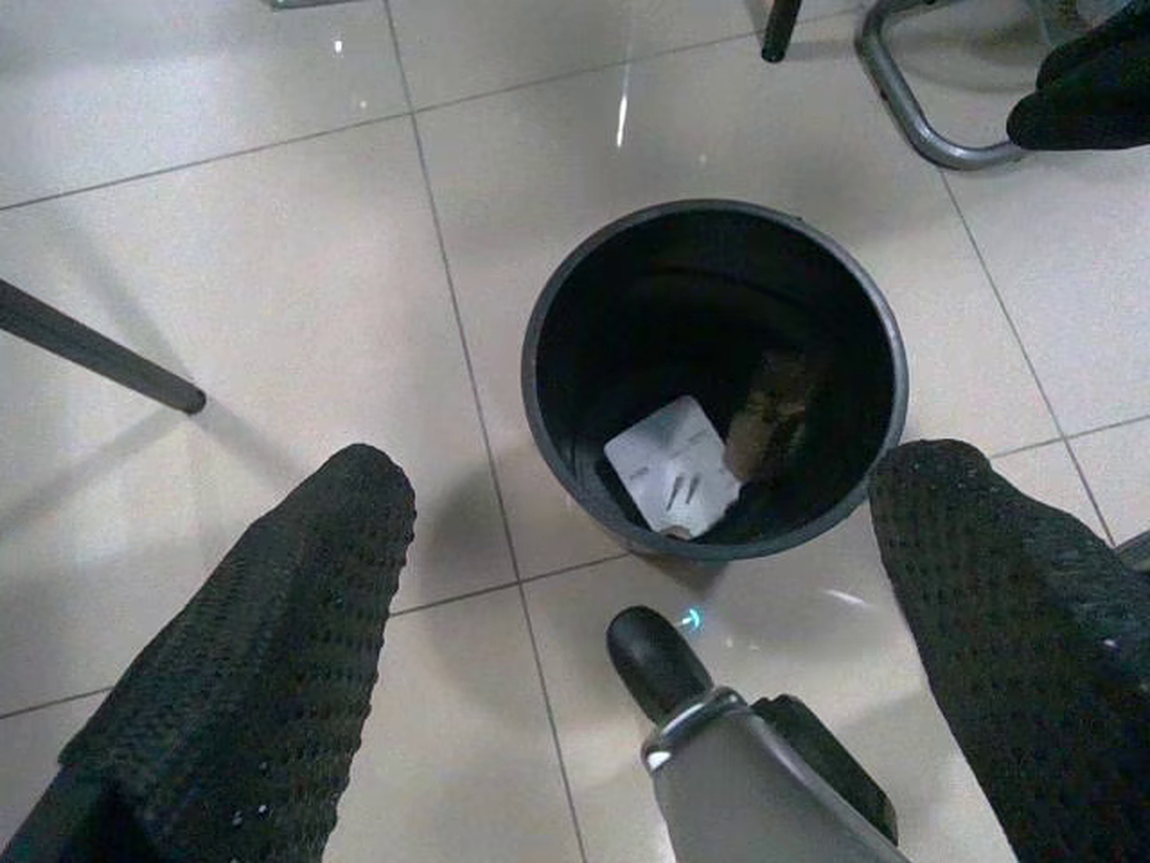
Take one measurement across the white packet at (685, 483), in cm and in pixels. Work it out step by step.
Real span ≈ 12.0 cm
Endpoints: (645, 417), (712, 527)
Span in pixels = √((712 − 645)² + (527 − 417)²) = 129 px
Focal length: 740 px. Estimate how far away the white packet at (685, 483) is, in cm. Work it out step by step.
Depth = focal length × real span / span in pixels = 740 × 12.0 / 129 = 68.8 cm
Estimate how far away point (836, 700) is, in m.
0.645
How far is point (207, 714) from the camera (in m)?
0.061
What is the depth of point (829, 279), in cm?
52.2
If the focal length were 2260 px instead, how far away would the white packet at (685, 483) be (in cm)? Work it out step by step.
Depth = focal length × real span / span in pixels = 2260 × 12.0 / 129 = 210.2 cm
